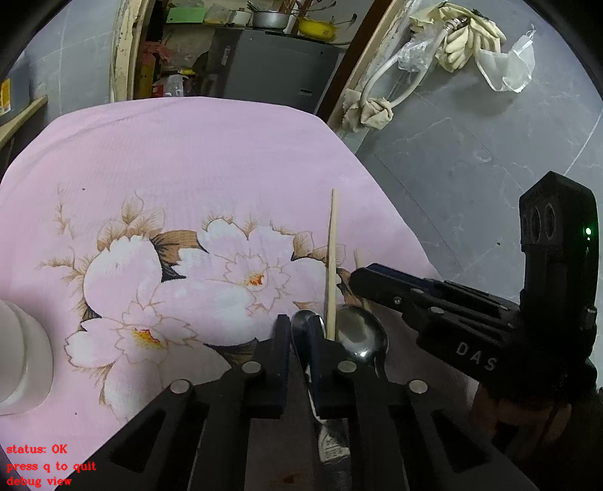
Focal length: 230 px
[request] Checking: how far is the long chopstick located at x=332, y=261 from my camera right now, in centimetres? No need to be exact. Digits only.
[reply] 17
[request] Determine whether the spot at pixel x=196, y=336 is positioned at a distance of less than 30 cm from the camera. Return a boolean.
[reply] True
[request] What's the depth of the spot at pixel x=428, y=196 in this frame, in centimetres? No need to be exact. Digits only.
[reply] 61
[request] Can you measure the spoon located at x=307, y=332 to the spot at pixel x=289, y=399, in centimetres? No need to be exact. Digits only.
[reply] 4
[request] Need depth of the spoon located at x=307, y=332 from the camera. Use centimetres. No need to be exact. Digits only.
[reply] 10
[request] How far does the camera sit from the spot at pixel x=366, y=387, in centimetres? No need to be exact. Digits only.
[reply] 7
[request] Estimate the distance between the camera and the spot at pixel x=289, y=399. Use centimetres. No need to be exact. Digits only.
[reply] 10
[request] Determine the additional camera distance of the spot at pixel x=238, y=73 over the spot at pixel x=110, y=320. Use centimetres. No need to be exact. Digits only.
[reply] 59
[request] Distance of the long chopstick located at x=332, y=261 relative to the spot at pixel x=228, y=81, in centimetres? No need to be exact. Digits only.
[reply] 96
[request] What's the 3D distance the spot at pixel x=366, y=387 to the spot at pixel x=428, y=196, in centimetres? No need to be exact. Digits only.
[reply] 71
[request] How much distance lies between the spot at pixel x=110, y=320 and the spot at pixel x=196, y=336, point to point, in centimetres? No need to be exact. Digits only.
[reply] 5
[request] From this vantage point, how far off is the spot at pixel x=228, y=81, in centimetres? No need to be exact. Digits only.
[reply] 70
